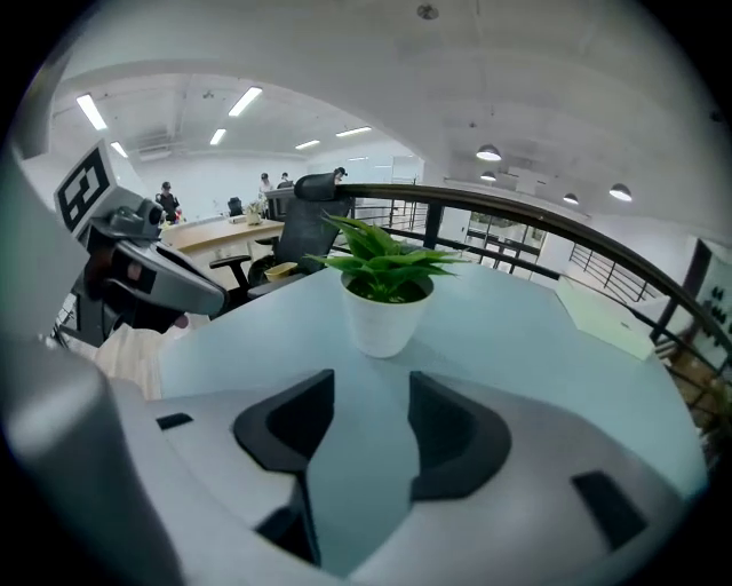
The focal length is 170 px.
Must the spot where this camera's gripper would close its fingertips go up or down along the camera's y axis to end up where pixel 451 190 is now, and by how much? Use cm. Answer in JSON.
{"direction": "up", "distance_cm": 46.8}

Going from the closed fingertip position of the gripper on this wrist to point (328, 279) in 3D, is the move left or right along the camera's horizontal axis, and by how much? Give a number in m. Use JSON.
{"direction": "left", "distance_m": 0.096}

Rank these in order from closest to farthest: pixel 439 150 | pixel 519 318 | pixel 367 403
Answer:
1. pixel 367 403
2. pixel 519 318
3. pixel 439 150

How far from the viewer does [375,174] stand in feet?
16.306

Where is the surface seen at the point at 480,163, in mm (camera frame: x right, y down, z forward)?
(3862, -4480, 4723)

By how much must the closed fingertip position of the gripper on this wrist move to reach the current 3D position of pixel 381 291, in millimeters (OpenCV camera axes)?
(17, -50, 88)

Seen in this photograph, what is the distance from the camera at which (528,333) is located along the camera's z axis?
25.9 cm

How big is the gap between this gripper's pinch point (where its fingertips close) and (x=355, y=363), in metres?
0.110

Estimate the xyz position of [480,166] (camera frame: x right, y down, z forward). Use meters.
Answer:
(3.915, -4.417, 4.835)

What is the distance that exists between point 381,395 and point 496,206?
0.758m

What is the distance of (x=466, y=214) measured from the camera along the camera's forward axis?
22.082ft

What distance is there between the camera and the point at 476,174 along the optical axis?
5219 millimetres

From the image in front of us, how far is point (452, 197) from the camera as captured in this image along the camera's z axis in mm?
638

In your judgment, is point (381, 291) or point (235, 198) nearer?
point (381, 291)

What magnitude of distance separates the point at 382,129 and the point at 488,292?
337.4 cm

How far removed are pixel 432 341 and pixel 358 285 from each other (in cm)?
14.4

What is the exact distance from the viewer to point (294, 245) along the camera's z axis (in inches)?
36.92

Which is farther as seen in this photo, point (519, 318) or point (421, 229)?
point (421, 229)

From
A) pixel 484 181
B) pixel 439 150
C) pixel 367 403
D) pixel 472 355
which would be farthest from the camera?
pixel 484 181

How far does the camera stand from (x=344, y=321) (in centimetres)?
27.8

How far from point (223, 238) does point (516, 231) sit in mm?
8901

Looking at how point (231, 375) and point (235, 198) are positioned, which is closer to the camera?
point (231, 375)

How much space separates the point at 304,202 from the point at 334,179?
0.267 meters

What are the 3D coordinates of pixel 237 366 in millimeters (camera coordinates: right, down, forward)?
(-175, 101, 179)

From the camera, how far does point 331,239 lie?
81.6 cm

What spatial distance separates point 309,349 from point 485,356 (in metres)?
0.254

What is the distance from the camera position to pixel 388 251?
19.6cm
